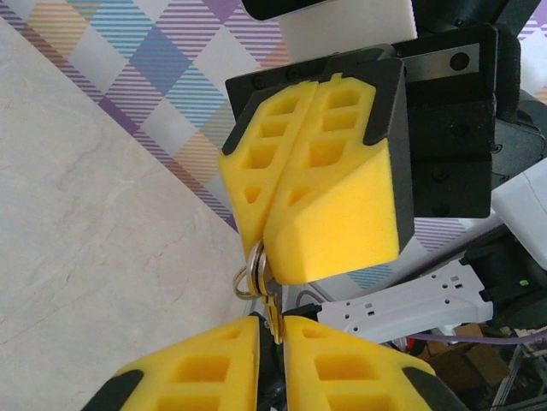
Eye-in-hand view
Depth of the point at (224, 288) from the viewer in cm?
about 56.7 cm
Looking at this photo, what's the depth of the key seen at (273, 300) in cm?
about 8.2 cm
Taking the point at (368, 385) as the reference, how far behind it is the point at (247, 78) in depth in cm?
about 7.9 cm
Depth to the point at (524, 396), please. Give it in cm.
about 284.6 cm
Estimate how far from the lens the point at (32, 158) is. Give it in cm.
about 44.2 cm
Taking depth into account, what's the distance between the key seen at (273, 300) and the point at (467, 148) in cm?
about 9.1 cm
